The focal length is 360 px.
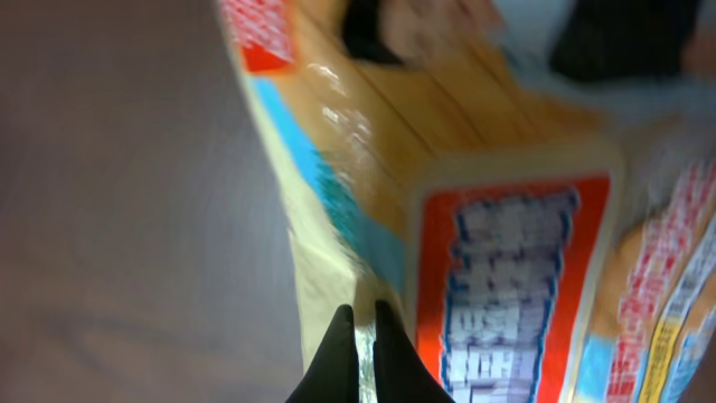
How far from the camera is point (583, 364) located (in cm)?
13.7

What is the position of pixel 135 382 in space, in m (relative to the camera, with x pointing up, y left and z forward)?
(-0.101, 0.121, 0.198)

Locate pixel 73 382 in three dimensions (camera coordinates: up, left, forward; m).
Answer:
(-0.106, 0.163, 0.208)

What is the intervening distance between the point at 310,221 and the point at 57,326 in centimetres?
16.4

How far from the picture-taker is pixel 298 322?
0.521 feet

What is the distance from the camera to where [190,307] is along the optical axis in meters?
0.167

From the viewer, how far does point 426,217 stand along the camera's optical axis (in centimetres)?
11.8

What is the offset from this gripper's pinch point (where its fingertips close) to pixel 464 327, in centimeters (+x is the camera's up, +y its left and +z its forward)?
(-1.1, -4.0, 3.5)

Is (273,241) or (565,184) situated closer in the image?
(565,184)

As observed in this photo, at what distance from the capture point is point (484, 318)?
129mm

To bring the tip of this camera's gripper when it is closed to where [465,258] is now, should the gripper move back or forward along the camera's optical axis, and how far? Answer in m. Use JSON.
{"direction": "forward", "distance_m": 0.027}

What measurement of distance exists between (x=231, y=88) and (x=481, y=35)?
0.080 m

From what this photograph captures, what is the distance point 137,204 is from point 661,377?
0.217 metres

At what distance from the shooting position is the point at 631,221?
0.116 m

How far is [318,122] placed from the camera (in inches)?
4.53

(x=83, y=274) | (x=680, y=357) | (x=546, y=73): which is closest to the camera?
(x=546, y=73)

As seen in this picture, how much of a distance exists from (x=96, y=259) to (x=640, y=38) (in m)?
0.218

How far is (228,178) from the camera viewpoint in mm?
135

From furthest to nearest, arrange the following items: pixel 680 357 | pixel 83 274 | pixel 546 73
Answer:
pixel 83 274 > pixel 680 357 > pixel 546 73

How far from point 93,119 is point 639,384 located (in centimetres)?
23.2

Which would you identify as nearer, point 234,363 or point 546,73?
point 546,73

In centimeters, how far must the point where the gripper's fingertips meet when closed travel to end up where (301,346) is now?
8.1

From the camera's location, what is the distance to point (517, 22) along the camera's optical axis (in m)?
0.098

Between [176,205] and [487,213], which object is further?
[176,205]

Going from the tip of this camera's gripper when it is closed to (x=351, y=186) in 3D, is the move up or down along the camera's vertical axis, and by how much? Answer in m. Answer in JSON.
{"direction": "up", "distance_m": 0.039}

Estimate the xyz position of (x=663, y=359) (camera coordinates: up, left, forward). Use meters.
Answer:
(-0.060, -0.115, 0.134)
